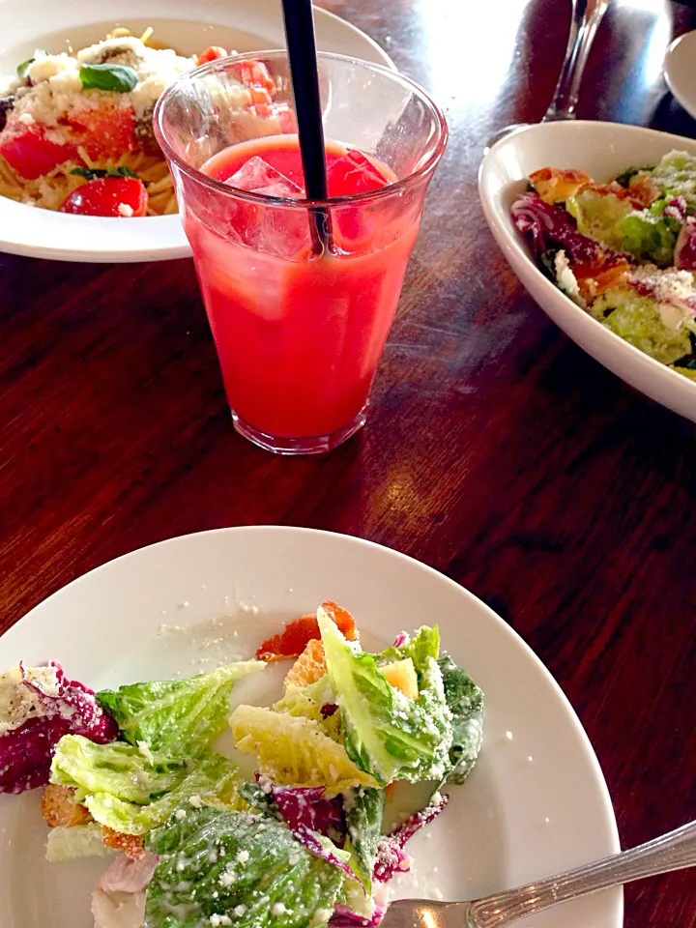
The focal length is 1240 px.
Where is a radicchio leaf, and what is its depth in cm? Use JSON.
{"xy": [552, 229], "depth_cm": 45.1}
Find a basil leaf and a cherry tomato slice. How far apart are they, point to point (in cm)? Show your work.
Basil leaf: pixel (103, 172), depth ≈ 55.1 cm
Cherry tomato slice: pixel (108, 197), depth ≈ 51.2 cm
Difference across the image ≈ 2.2 cm
Depth difference = 55.1 − 51.2 = 3.9 cm
Total distance = √(difference across the image² + depth difference²) = √(2.2² + 3.9²) = 4.5 cm
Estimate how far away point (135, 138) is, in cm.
56.3
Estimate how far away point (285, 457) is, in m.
0.412
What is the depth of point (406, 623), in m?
0.356
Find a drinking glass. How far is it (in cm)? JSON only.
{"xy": [276, 248], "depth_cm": 35.6}
